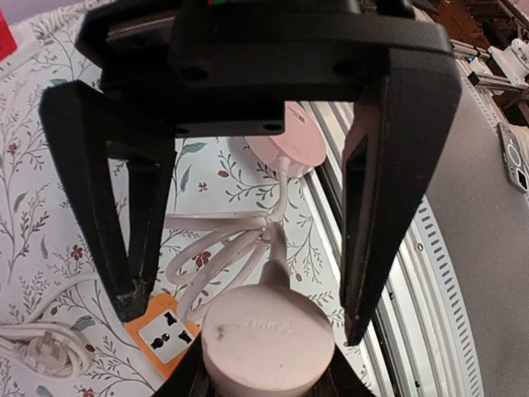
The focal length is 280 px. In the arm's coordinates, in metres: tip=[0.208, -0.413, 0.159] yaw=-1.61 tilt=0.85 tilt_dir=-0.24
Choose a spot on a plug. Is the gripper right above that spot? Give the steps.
Plug: pixel (46, 356)
Where the gripper would land: (262, 340)
Offset right in the picture ≈ -0.150 m
Offset up in the picture ≈ -0.048 m
Picture right, in the arm's axes = (cos(yaw), sin(yaw)) = (cos(-1.61), sin(-1.61)) = (-0.039, -0.999)
Picture up, in the arm's axes = (-sin(yaw), cos(yaw)) = (0.999, -0.039)
Move = offset right × picture right + offset up × picture up = -0.150 × (-0.039, -0.999) + (-0.048) × (0.999, -0.039) = (-0.042, 0.152) m
New position = tip + move = (0.208, -0.413) + (-0.042, 0.152) = (0.166, -0.261) m
Length of the move = √((-0.042)² + 0.152²) = 0.158 m
Lined up (within 0.02 m)? 0.158 ≥ 0.02, so no
